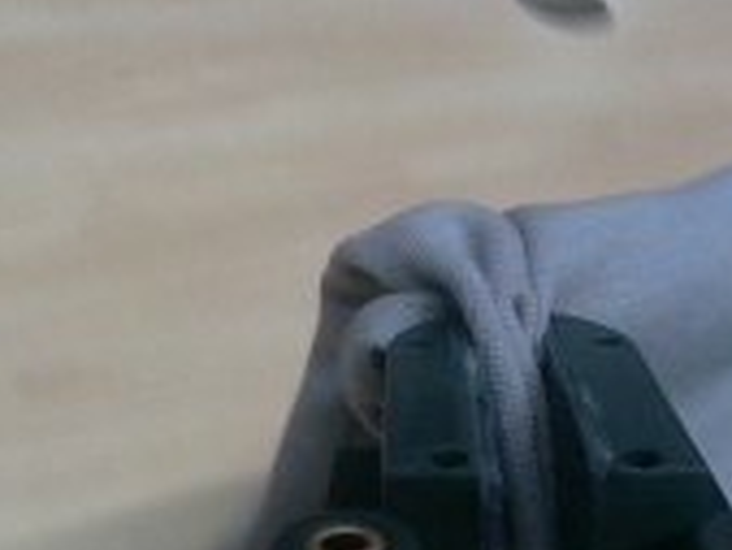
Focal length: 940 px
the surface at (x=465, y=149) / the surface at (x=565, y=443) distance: 28.0 cm.
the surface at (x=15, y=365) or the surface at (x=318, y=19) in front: The surface at (x=15, y=365).
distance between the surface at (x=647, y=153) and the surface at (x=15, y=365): 25.2 cm.
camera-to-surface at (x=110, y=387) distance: 24.9 cm.
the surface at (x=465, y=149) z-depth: 35.7 cm.
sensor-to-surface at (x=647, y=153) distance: 37.8 cm.
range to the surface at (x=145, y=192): 30.8 cm.
